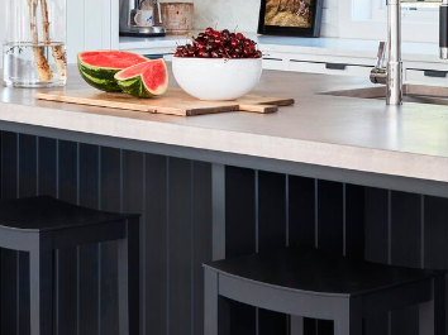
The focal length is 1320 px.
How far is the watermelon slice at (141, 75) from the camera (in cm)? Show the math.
Endpoints: (115, 78), (168, 78)
Physical size ≈ 13.3 cm
Apparent size = 168 − 115 = 53 px
Depth = focal length × physical size ÷ apparent size = 1320 × 13.3 ÷ 53 = 331.2 cm
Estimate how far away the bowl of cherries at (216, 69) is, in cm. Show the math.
Endpoints: (171, 64), (262, 64)
Physical size ≈ 21.9 cm
Apparent size = 262 − 171 = 91 px
Depth = focal length × physical size ÷ apparent size = 1320 × 21.9 ÷ 91 = 317.7 cm
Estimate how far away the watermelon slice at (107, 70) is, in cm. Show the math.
Endpoints: (76, 59), (147, 59)
Physical size ≈ 18.0 cm
Apparent size = 147 − 76 = 71 px
Depth = focal length × physical size ÷ apparent size = 1320 × 18.0 ÷ 71 = 334.6 cm
